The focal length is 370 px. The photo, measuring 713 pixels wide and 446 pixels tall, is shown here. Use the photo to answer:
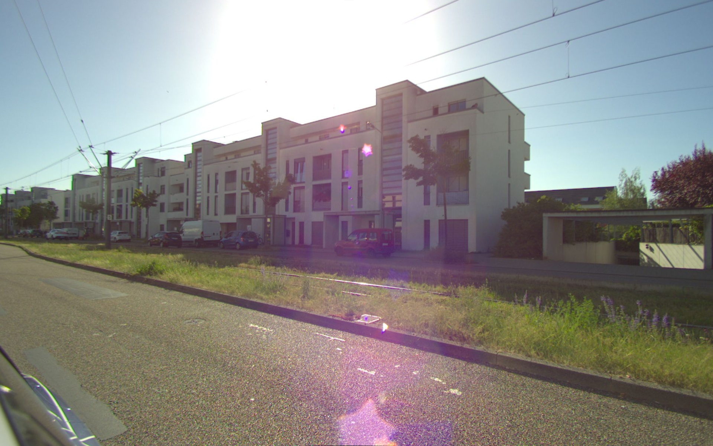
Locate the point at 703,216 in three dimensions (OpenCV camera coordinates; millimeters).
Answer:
(15674, -229, 16458)

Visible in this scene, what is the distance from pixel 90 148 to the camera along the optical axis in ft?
85.4

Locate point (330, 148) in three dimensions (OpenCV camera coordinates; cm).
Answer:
(-193, -664, 3444)

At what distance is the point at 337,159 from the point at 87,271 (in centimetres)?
2340

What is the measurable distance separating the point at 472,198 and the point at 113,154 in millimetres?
26115

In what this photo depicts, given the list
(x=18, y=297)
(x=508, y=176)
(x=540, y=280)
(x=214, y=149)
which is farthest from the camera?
(x=214, y=149)

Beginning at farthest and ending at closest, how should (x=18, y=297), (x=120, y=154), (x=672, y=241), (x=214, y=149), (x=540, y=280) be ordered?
(x=214, y=149) → (x=120, y=154) → (x=672, y=241) → (x=540, y=280) → (x=18, y=297)

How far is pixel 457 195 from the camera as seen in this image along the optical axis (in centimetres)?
2648

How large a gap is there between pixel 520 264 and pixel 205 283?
15.0m

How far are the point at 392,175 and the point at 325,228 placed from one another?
22.6 ft

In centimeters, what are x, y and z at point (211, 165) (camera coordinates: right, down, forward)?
(-1786, -703, 4759)

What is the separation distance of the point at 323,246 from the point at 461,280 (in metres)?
19.4

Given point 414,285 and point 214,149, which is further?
point 214,149

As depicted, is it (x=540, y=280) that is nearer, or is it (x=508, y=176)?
(x=540, y=280)

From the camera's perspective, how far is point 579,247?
82.1 feet

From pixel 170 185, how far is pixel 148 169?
601 cm

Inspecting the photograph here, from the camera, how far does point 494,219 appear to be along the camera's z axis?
28.2 metres

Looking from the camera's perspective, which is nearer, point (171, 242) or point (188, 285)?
point (188, 285)

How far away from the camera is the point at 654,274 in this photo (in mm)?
14268

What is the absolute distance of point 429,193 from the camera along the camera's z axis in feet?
91.4

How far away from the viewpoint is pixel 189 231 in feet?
115

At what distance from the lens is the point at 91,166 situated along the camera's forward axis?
89.5 ft

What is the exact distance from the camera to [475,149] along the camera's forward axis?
2567 centimetres
